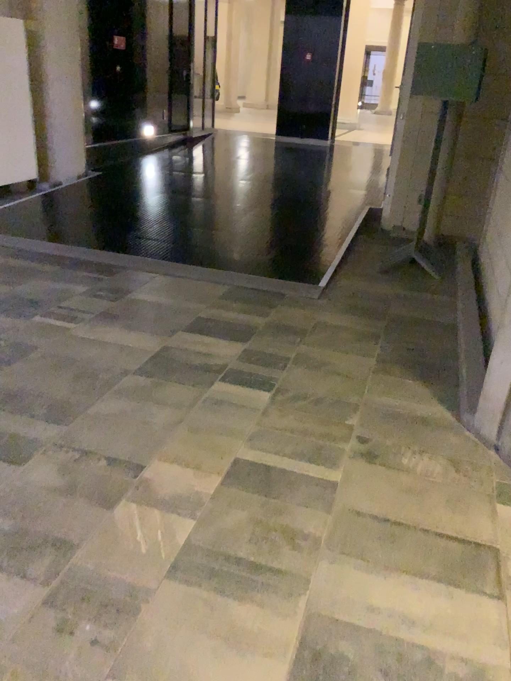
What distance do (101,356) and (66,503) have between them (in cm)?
122

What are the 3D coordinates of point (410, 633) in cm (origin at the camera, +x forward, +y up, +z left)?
(168, -89, -46)

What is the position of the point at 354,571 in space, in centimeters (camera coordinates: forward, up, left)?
(188, -79, -33)

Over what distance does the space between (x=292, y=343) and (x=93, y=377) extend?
4.03 ft

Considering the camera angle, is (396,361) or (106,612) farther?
(396,361)

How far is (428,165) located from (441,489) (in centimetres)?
328

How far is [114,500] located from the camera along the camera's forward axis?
2.12 m

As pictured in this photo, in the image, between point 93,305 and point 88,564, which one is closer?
point 88,564

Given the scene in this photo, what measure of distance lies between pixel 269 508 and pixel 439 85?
3.81m

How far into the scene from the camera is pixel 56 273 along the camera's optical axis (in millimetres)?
4453

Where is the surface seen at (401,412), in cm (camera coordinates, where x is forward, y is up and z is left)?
(283, -40, -74)

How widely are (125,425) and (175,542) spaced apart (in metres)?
0.77

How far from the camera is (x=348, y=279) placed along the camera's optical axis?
185 inches

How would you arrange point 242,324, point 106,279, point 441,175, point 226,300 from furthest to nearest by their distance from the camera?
point 441,175, point 106,279, point 226,300, point 242,324

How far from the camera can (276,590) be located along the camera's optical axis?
5.88 feet

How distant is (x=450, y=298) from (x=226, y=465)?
8.82ft

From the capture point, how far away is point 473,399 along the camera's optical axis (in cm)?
287

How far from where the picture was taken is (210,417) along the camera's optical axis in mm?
2682

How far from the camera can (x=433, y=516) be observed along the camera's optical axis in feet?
7.04

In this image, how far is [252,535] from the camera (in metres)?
2.00

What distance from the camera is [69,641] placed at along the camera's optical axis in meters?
1.59

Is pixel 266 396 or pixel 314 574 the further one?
pixel 266 396

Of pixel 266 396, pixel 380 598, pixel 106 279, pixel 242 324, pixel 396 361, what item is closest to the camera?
pixel 380 598
